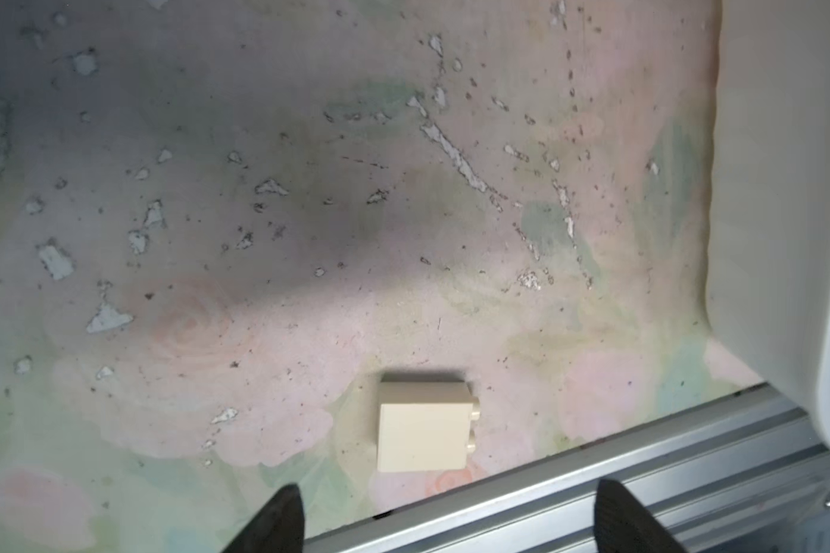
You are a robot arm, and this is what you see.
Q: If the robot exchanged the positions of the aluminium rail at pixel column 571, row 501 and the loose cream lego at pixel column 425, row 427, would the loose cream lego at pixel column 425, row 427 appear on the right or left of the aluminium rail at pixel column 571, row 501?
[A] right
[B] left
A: A
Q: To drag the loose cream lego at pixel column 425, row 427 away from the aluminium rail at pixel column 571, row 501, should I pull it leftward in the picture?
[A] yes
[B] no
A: A
